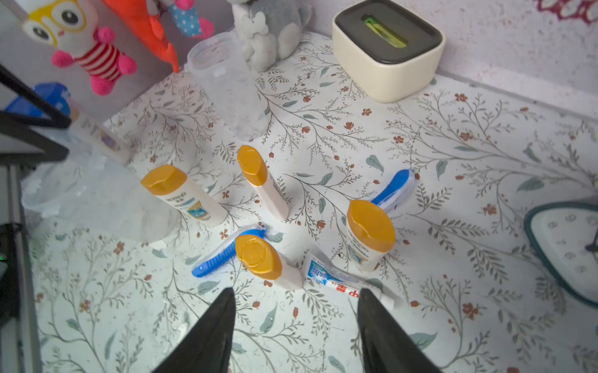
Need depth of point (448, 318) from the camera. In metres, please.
0.213 metres.
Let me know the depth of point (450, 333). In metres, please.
0.207 metres.
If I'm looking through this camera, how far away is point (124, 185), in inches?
10.2 inches.
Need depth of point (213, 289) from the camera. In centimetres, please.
27.4 centimetres.
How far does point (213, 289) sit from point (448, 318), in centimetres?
27.2 centimetres.
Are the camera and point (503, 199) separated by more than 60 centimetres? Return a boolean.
False
